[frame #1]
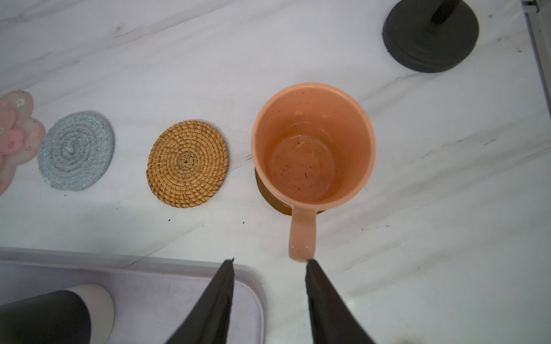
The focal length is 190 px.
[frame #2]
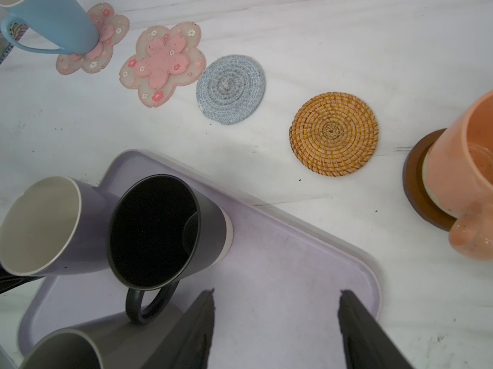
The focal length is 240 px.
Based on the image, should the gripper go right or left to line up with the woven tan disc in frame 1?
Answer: left
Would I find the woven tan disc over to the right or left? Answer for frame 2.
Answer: right
